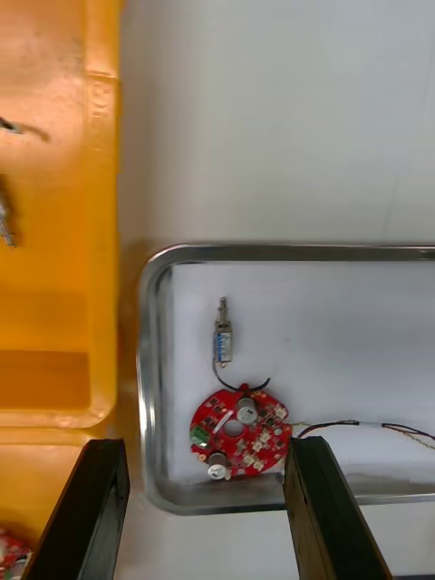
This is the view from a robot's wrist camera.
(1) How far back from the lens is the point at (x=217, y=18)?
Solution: approximately 22 centimeters
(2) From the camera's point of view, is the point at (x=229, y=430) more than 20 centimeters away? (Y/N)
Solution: Y
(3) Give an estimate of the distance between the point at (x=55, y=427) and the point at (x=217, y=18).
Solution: approximately 29 centimeters
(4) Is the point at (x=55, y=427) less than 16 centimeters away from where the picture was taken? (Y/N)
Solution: N
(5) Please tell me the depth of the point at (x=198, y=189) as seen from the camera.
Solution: approximately 26 centimeters
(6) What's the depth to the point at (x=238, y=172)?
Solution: approximately 26 centimeters
